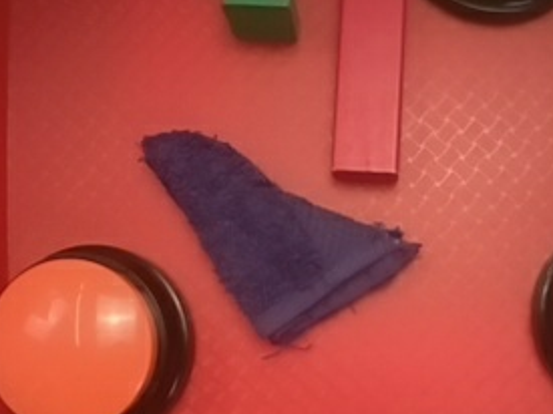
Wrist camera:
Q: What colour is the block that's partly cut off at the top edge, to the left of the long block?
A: Green
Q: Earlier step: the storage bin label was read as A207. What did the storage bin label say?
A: A207
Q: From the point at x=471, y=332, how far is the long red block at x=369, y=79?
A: Going straight from the point at x=471, y=332 to the long red block at x=369, y=79 covers 11.8 cm.
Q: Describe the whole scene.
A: A folded piece of dark blue fabric lies on a red, patterned surface. Around it are a long red block, part of a green block and a round orange button with a black base. Parts of other black, rounded objects show at the right side and top right.
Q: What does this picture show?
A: It shows a piece of cloth, blocks and a large round push button on a red surface, seen from above.
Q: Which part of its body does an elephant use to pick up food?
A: An elephant uses its trunk to pick up food.
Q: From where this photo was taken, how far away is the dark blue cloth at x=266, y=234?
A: The distance from the camera to the dark blue cloth at x=266, y=234 comes out to 29.1 cm.
